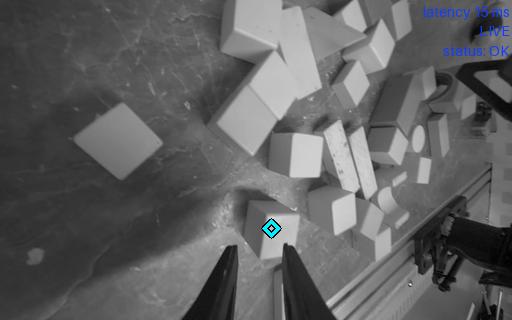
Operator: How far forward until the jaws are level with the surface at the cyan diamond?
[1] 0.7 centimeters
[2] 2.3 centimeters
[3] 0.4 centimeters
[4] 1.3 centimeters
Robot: [2] 2.3 centimeters
